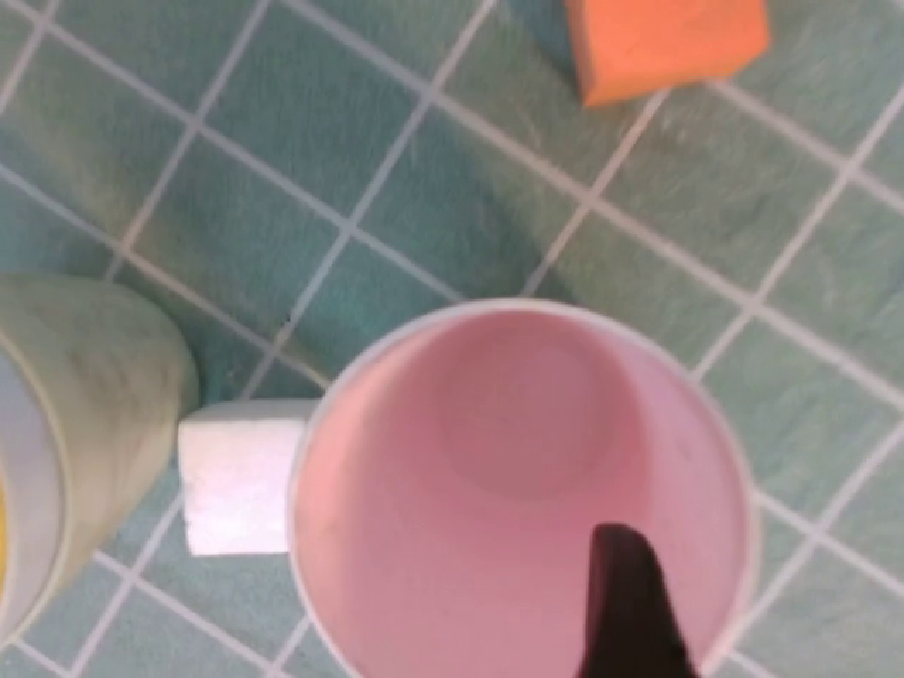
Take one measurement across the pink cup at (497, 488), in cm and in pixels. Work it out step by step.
True span: about 8.3 cm
Edge pixels: (291, 488), (750, 488)
Span in the image = 750 - 291 = 459 px
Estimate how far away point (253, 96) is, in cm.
22.3
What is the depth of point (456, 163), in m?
0.23
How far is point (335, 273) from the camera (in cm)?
22.8
